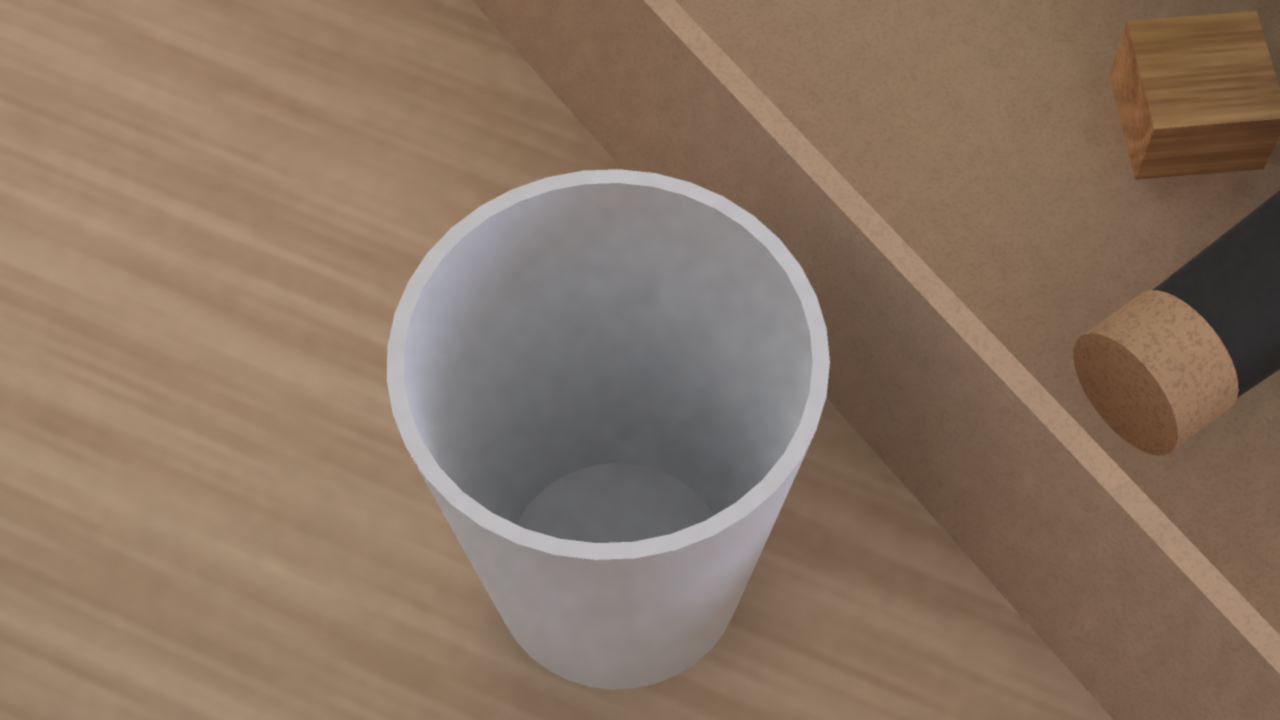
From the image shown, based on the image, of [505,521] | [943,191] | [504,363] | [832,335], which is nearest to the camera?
[505,521]

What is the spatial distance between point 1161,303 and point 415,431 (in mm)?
161

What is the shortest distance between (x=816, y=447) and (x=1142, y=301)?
82 mm

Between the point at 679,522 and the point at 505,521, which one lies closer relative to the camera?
the point at 505,521

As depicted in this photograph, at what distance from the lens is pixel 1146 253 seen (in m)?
0.473

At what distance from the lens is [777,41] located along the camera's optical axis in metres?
0.503

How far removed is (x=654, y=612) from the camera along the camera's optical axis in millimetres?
369

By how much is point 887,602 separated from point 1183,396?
0.261 ft

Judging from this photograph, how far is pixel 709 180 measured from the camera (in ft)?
1.460

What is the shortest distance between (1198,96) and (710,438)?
0.484 ft

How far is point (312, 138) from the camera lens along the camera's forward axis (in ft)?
1.621

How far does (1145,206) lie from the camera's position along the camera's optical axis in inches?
18.88

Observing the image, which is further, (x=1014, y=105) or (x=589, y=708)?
(x=1014, y=105)

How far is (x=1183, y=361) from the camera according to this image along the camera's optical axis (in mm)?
400

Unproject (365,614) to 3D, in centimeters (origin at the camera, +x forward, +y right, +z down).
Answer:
(43.5, -6.0, 5.5)

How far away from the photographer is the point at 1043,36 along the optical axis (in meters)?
0.504

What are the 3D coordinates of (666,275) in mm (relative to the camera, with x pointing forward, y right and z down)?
(388, 5, -16)
